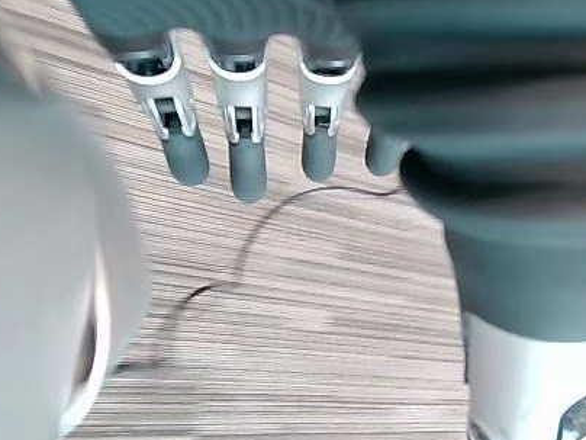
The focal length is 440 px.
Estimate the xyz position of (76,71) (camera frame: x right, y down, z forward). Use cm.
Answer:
(-27.2, -18.3, 59.7)

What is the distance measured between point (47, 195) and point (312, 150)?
9.9cm

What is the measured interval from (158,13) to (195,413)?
0.605 meters

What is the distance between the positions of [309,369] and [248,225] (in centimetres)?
24.5

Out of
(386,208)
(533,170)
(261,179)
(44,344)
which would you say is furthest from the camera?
(386,208)

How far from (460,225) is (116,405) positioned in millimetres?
605

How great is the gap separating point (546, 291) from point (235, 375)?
614mm

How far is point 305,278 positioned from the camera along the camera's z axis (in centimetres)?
68.8

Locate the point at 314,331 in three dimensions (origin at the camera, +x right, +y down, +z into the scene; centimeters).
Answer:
(3.3, 17.8, 68.1)

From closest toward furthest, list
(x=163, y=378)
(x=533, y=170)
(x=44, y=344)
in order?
(x=533, y=170), (x=44, y=344), (x=163, y=378)

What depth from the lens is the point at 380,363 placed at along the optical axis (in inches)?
28.40

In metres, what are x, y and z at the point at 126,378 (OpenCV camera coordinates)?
(-0.219, 0.208, 0.567)

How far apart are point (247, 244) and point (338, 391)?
282 millimetres

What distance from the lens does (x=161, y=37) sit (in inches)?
4.34

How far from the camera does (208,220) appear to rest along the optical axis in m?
0.644

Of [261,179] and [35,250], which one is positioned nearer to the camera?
[35,250]

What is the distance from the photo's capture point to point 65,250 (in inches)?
5.86

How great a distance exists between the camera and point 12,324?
12.6 cm

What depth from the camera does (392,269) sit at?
2.478 ft

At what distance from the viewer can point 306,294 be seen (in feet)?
2.249

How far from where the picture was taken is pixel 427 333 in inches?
30.23

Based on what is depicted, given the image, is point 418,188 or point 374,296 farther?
point 374,296

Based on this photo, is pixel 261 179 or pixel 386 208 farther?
pixel 386 208
